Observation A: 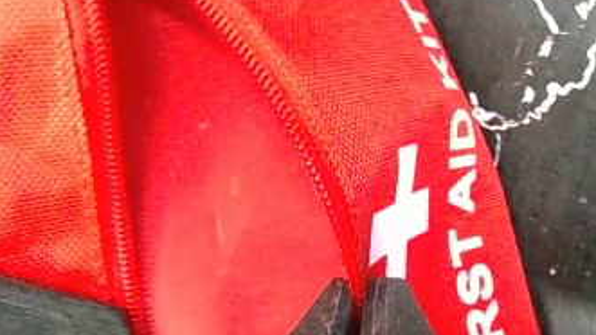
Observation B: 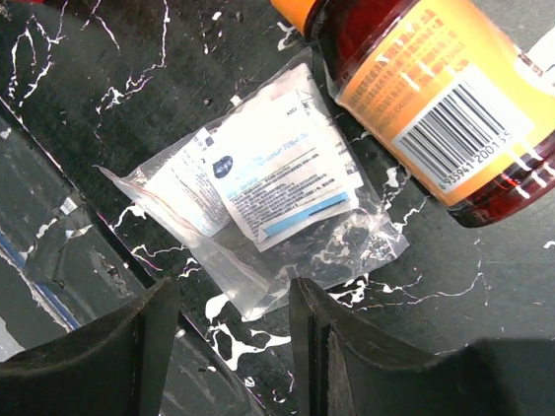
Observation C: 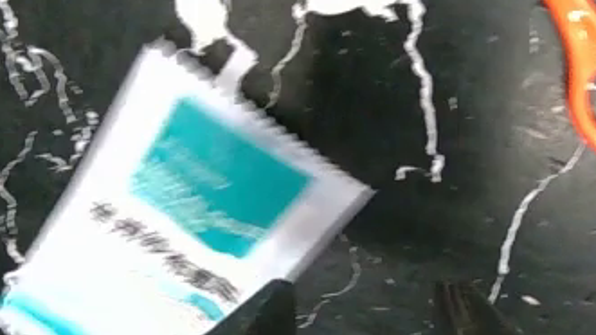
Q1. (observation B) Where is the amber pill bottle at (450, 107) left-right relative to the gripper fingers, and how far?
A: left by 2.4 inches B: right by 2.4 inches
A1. B

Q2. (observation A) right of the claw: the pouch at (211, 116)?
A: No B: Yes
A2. A

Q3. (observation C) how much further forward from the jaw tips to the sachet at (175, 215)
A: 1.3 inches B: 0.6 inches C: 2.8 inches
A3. A

